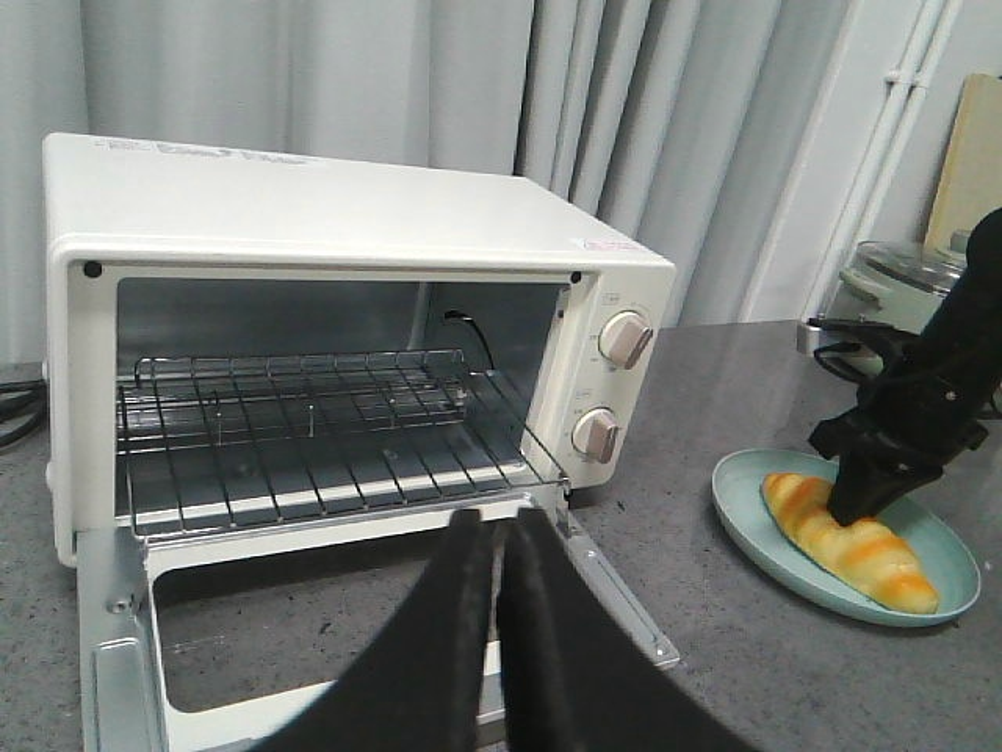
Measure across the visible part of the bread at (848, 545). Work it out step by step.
True size ~ 5.1 cm
Opposite edges: (828, 571), (871, 517)
Size in the image = sqrt((871 - 828)**2 + (571 - 517)**2) = 69 px
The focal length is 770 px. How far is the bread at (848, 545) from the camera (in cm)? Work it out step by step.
Distance from the camera = focal length * true size / size in the image = 770 * 5.1 / 69 = 56.9 cm
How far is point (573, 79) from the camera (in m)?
0.769
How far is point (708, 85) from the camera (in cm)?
87.1
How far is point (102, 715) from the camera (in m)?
0.321
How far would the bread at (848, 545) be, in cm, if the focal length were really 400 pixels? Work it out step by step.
Distance from the camera = focal length * true size / size in the image = 400 * 5.1 / 69 = 29.6 cm
